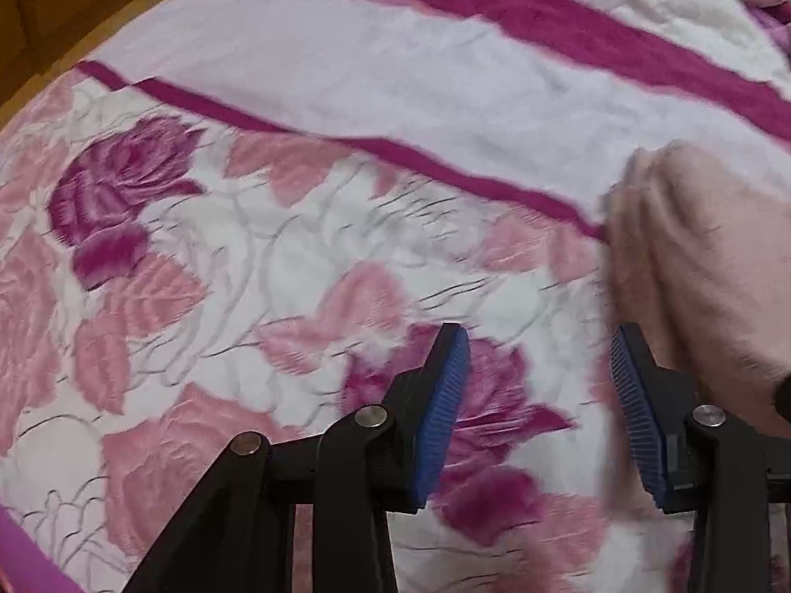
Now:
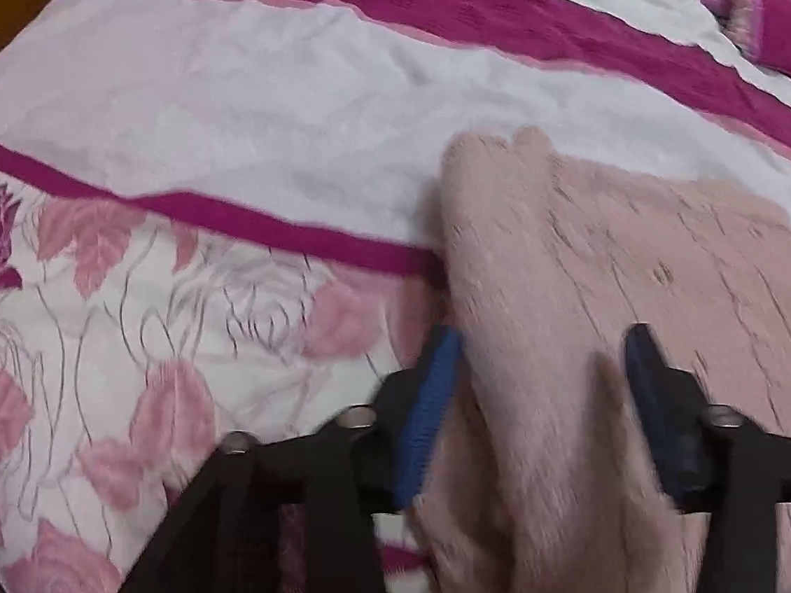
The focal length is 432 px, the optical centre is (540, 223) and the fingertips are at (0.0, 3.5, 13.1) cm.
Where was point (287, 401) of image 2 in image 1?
[467, 298]
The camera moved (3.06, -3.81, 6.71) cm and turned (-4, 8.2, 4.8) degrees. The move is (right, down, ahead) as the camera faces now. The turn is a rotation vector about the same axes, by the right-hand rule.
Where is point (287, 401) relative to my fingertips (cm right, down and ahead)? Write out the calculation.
Same point in image 1: (467, 298)
Lens distortion: too large to triangulate
Depth ≈ 12.3 cm
Right of the camera ≈ -8.9 cm
Down from the camera ≈ 6.2 cm
From the fingertips = (right, down, depth) − fingertips = (-8.9, 6.2, 12.3) − (0.0, 3.5, 13.1) = (-8.9, 2.7, -0.8) cm
If I closed now, would that point be between the fingertips? no
